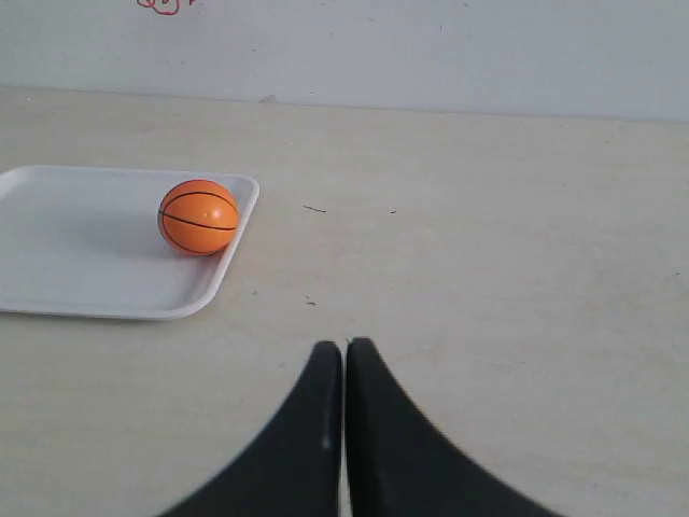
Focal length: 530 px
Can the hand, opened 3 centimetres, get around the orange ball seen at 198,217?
no
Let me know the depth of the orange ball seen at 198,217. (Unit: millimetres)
Maybe 392 millimetres.
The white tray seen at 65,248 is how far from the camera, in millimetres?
Depth: 439 millimetres.
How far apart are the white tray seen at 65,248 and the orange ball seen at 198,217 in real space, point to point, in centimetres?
My estimate is 13.3 centimetres.
